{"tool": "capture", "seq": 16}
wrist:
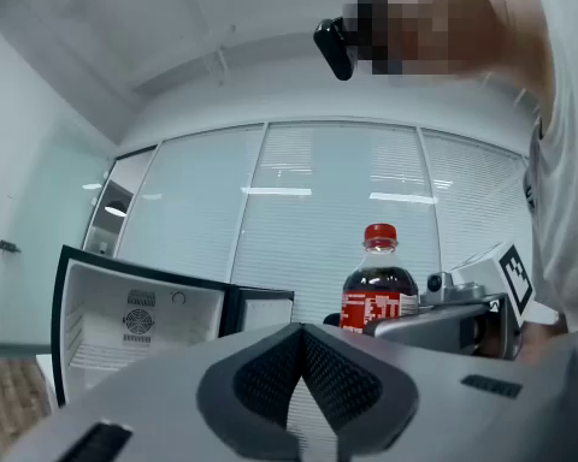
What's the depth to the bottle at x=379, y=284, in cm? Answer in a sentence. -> The bottle at x=379, y=284 has a depth from the camera of 10.7 cm.
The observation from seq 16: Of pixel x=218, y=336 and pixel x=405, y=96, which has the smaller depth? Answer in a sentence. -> Of pixel x=218, y=336 and pixel x=405, y=96, the lower depth value goes to pixel x=218, y=336.
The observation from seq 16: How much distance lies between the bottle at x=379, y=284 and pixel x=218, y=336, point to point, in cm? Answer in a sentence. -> A string stretched from the bottle at x=379, y=284 to pixel x=218, y=336 would measure 48.3 cm.
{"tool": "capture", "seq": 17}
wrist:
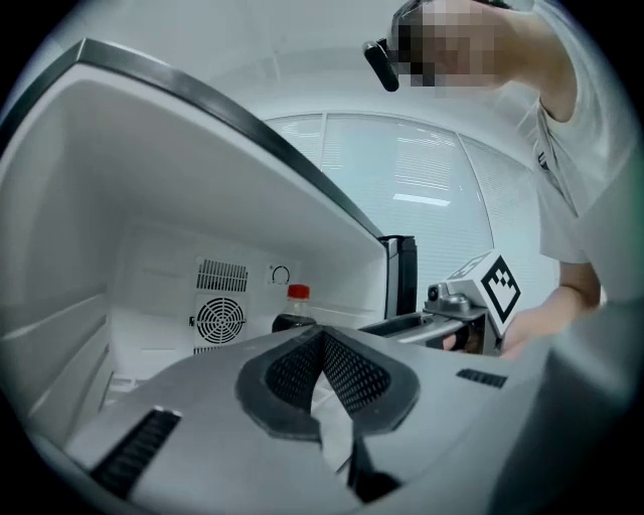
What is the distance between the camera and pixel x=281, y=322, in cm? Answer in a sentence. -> The scene depth at pixel x=281, y=322 is 18.8 cm.
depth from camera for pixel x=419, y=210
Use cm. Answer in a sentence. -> From the lens, pixel x=419, y=210 is about 71.3 cm away.
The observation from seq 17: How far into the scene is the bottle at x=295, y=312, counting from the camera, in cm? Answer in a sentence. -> The bottle at x=295, y=312 lies at roughly 19.2 cm from the camera.
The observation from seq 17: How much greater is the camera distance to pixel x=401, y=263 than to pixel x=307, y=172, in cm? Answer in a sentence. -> Pixel x=401, y=263 is farther from the camera than pixel x=307, y=172 by 14.2 cm.
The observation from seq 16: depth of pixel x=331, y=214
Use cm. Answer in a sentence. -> The image puts pixel x=331, y=214 at a depth of 93.9 cm.
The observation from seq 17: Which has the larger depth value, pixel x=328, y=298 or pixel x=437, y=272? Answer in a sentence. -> As for pixel x=328, y=298 and pixel x=437, y=272, the farther away is pixel x=437, y=272.
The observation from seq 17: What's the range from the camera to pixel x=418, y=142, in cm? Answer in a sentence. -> Pixel x=418, y=142 is at a depth of 82.2 cm.
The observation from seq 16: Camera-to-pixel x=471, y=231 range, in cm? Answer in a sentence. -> The range from the camera to pixel x=471, y=231 is 73.5 cm.
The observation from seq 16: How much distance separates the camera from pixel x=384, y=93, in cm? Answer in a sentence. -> From the look of it, pixel x=384, y=93 is 117.1 cm from the camera.
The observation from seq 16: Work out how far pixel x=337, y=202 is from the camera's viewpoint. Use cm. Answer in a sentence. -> From where the picture was taken, pixel x=337, y=202 is about 95.5 cm away.
